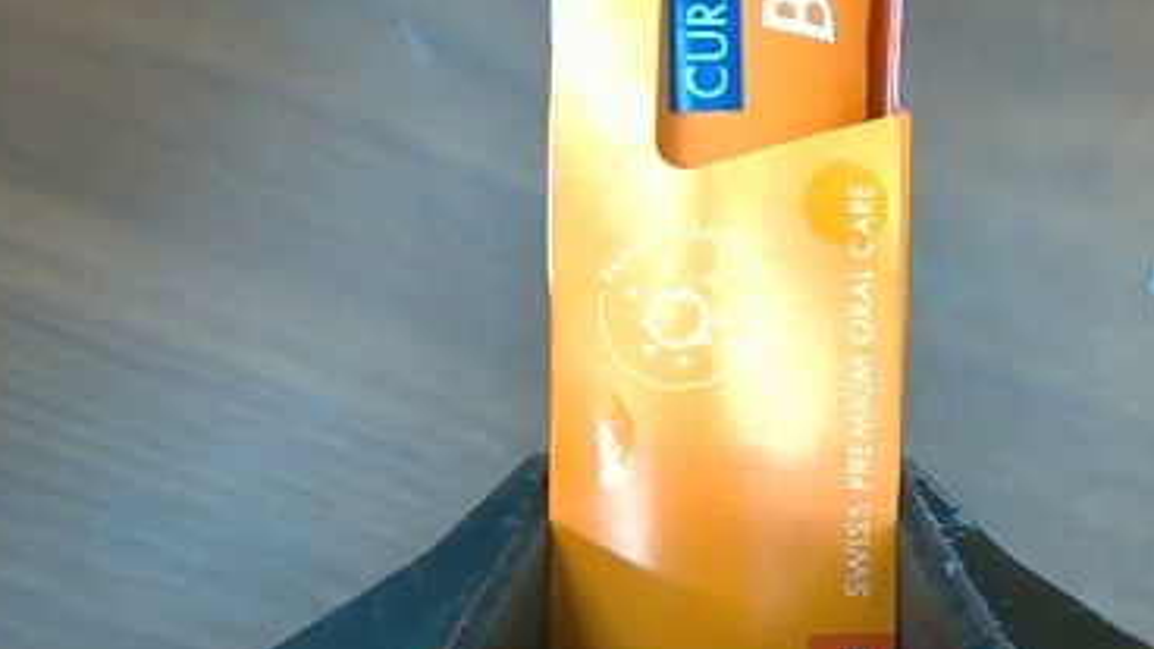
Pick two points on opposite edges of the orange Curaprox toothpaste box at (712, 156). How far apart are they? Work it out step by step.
Real size ≈ 3.7 cm
Edge pixels: (553, 153), (907, 160)
Size in the image = sqrt((907 - 553)^2 + (160 - 153)^2) = 354 px
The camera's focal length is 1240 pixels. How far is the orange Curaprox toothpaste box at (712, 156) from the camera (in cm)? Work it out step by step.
Depth = focal length * real size / size in the image = 1240 * 3.7 / 354 = 13.0 cm
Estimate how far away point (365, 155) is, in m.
0.237
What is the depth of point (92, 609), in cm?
22.8
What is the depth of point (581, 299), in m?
0.127
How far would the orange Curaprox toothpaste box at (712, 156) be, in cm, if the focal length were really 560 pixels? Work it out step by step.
Depth = focal length * real size / size in the image = 560 * 3.7 / 354 = 5.9 cm
